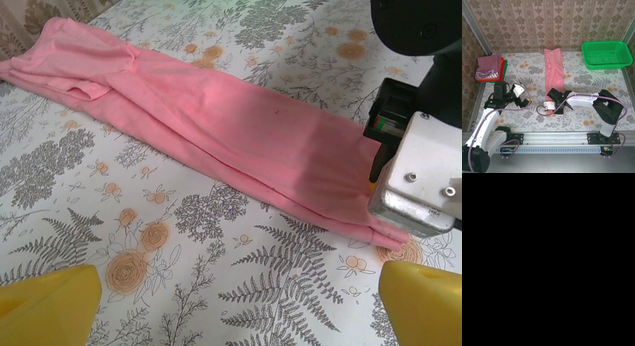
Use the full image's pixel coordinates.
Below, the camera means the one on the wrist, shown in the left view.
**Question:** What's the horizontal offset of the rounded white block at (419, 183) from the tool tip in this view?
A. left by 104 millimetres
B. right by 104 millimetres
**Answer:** B.

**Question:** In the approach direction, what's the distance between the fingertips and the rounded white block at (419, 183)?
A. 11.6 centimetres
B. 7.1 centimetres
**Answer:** B.

